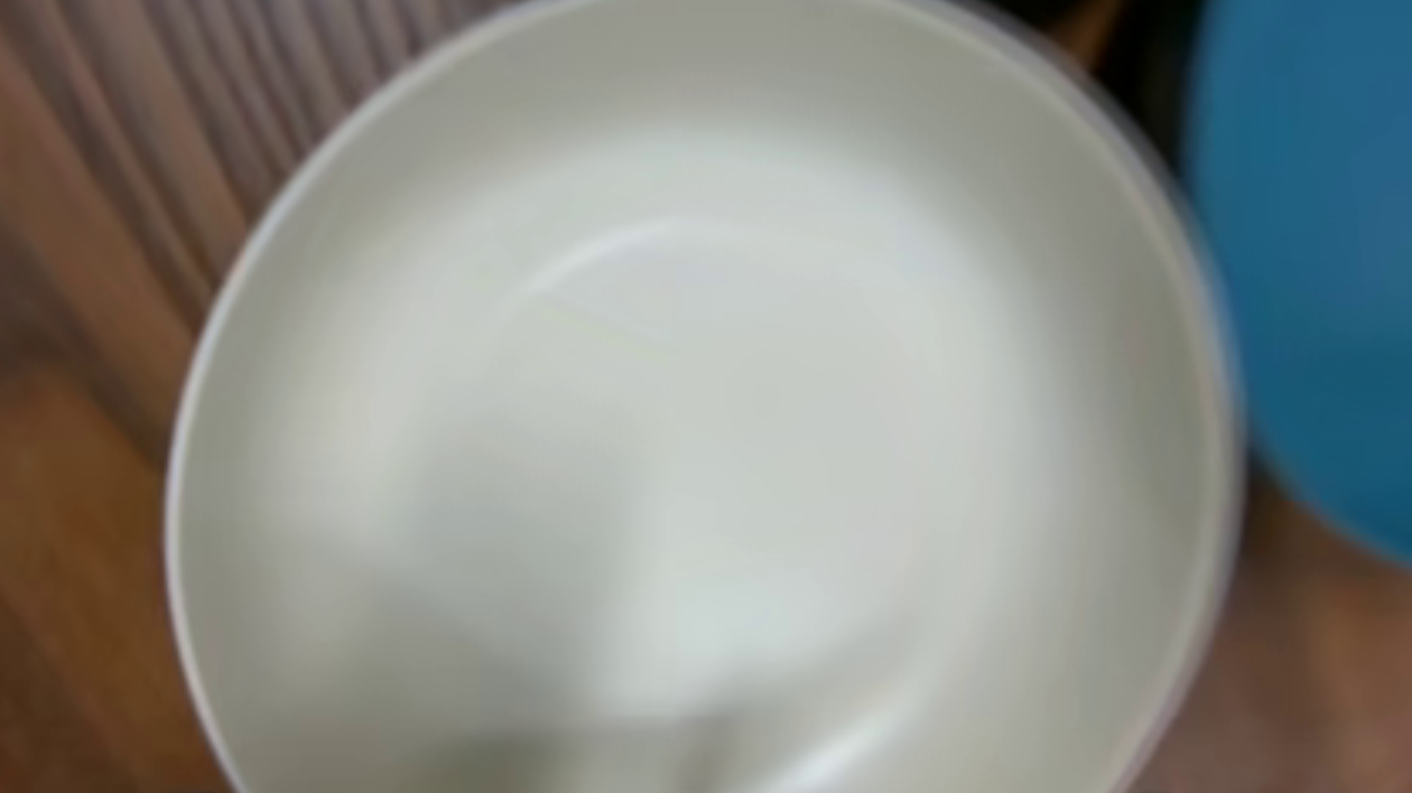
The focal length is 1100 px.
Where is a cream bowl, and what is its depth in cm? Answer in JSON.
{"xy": [694, 478], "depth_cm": 24.7}
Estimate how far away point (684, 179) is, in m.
0.231
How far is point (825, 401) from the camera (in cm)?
25.1
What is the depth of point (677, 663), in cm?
25.6
